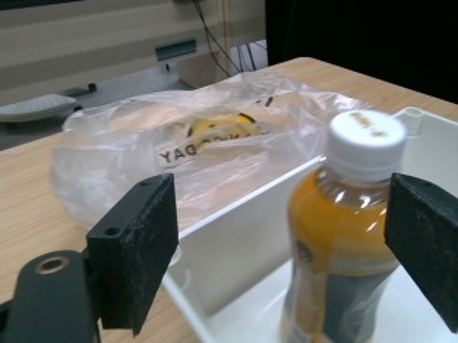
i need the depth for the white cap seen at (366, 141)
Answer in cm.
12.0
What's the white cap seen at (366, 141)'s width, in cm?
2.8
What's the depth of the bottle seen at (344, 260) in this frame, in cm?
13.3
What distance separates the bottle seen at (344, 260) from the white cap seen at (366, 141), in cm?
5.0
